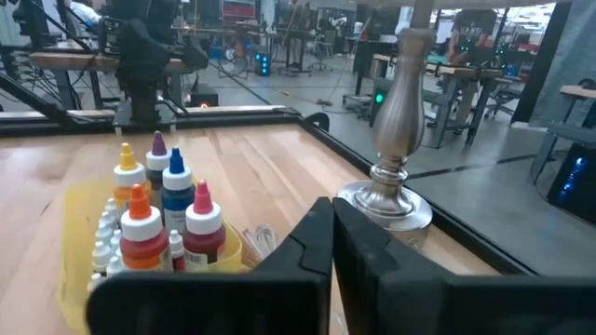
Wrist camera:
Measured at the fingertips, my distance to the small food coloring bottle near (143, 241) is 176 millimeters.
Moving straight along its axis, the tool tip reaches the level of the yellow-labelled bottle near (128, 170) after 181 millimeters.
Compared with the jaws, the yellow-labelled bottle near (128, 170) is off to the left.
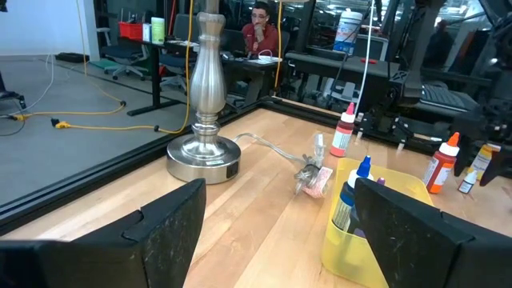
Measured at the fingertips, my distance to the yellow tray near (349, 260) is 217 millimeters.
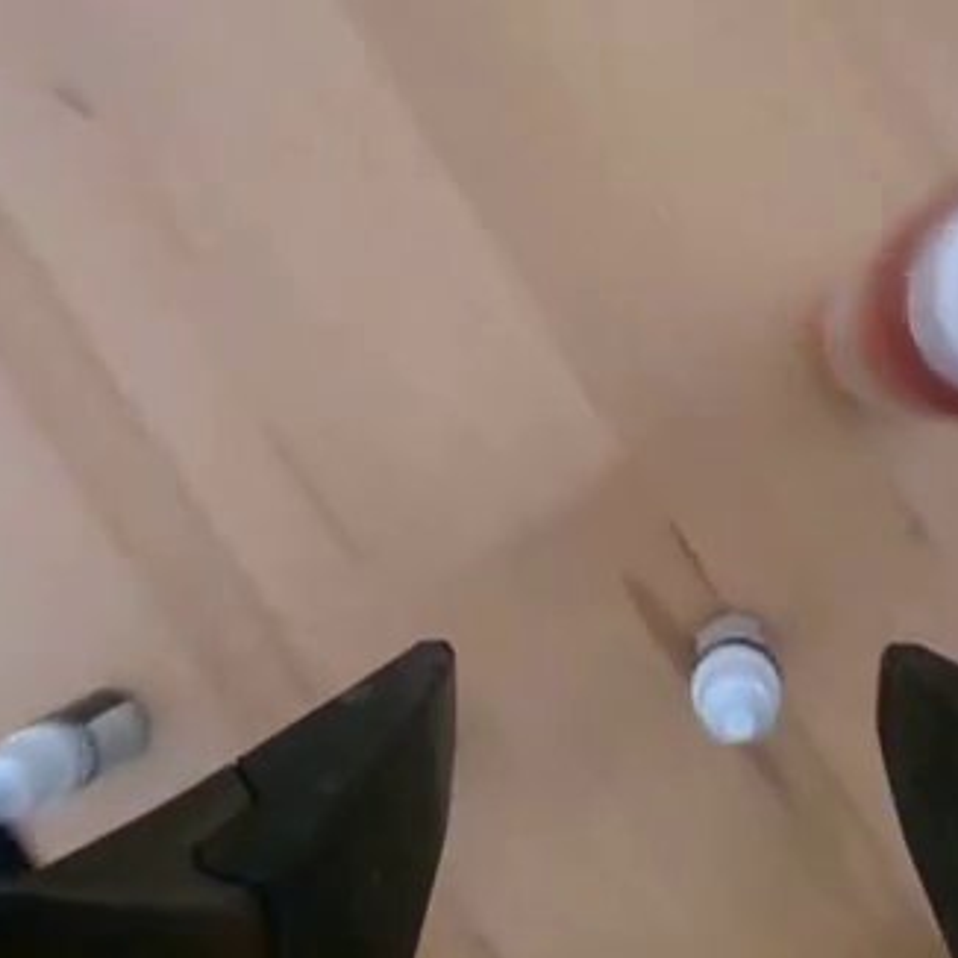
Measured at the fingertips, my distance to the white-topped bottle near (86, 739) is 178 millimeters.
